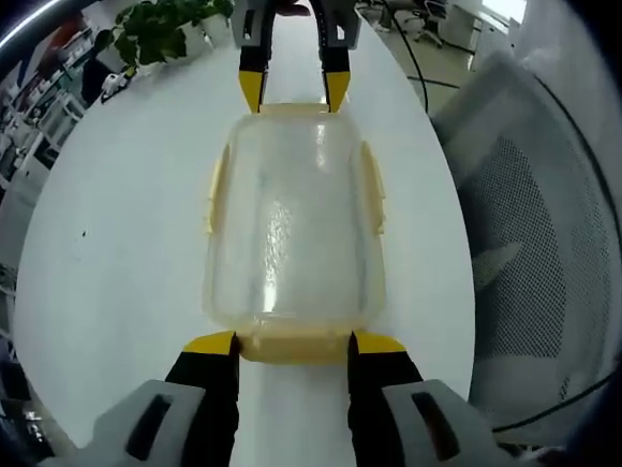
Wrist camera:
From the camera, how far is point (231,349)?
3 in

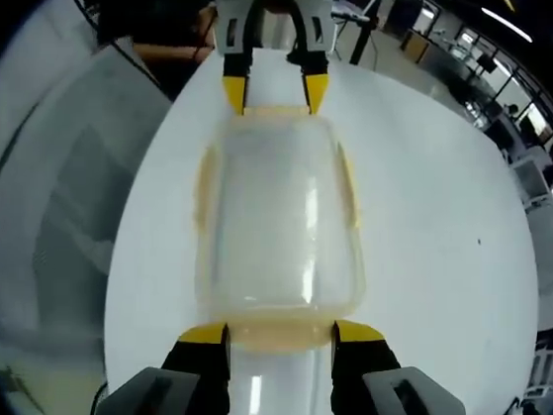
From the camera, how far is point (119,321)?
6 in

